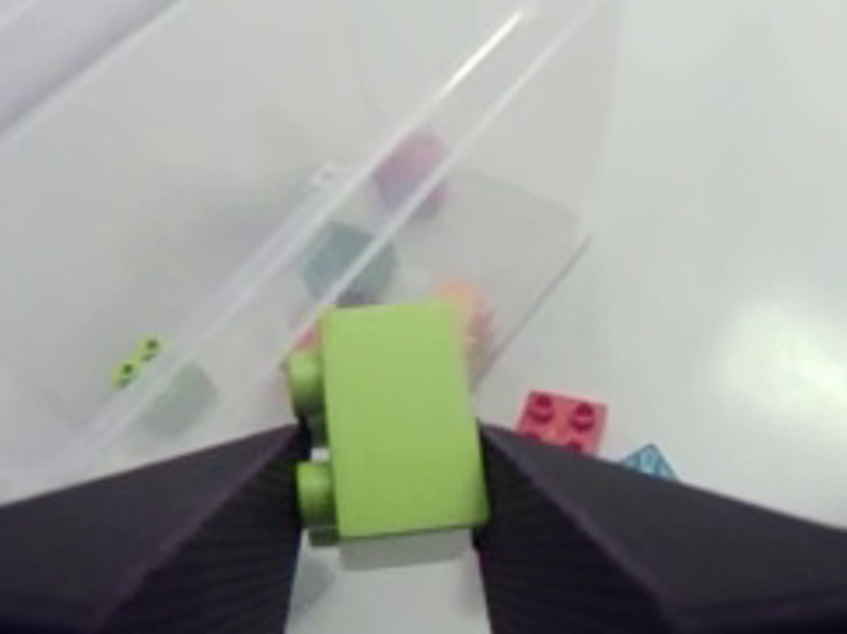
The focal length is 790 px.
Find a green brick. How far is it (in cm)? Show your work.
Location: (393, 485)
Opposite edges: (373, 311), (395, 534)
Size in the image = sqrt((395 - 373)^2 + (534 - 311)^2) = 224 px
Actual size: about 2.9 cm
Distance from the camera = focal length * actual size / size in the image = 790 * 2.9 / 224 = 10.2 cm
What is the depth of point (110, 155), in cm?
31.3
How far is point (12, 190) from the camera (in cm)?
28.2
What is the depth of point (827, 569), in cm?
4.7
